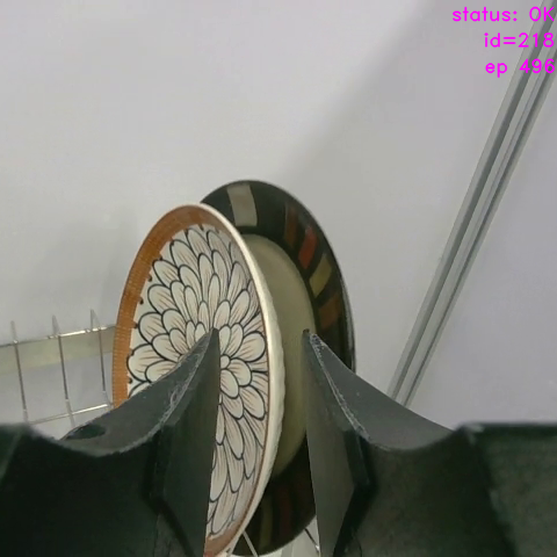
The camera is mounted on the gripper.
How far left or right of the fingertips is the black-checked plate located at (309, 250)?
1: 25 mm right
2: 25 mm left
1
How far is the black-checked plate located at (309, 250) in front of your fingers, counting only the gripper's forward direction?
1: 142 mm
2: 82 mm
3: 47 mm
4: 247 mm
2
